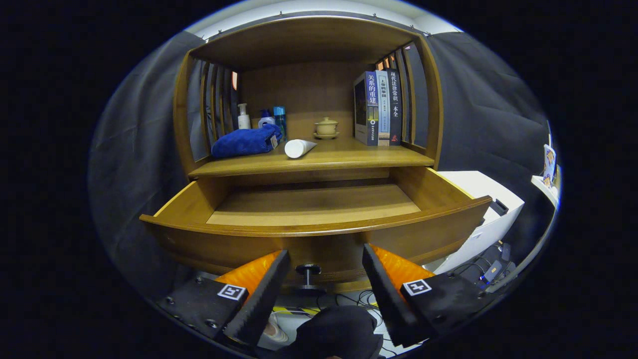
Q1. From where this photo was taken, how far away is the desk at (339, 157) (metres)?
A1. around 0.324 metres

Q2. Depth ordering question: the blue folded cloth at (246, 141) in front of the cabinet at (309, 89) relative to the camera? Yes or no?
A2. yes

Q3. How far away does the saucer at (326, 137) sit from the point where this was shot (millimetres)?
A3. around 541 millimetres

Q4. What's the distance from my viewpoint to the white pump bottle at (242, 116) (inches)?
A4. around 20.2 inches

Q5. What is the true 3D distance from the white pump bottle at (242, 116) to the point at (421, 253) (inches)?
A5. around 26.8 inches

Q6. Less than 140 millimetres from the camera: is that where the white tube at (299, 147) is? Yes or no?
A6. no

